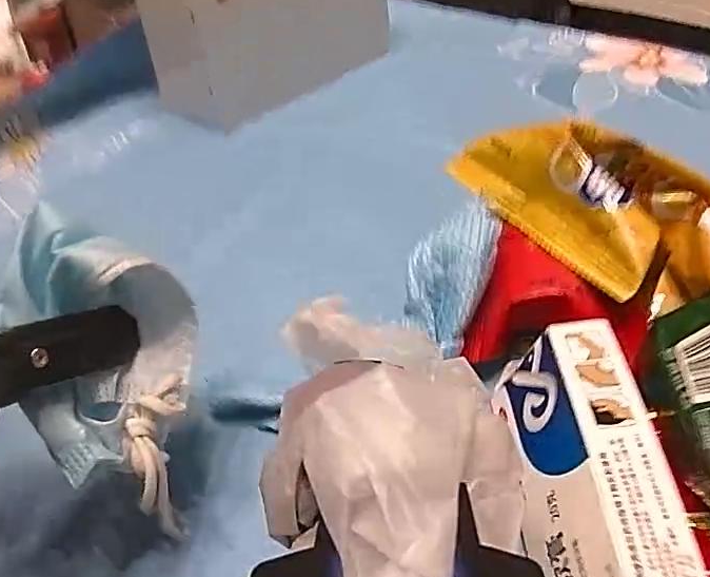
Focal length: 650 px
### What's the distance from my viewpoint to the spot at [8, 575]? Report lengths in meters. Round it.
0.20 m

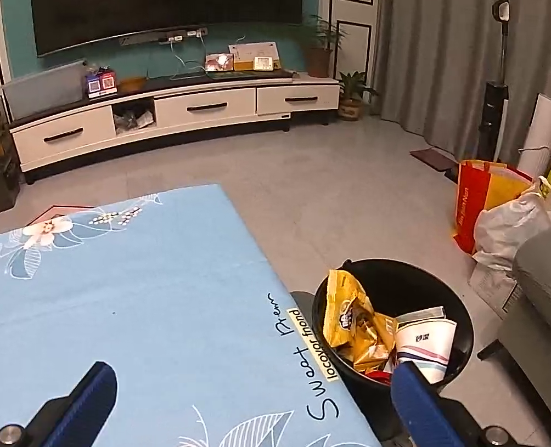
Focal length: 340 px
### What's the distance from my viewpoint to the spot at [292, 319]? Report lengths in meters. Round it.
0.39 m

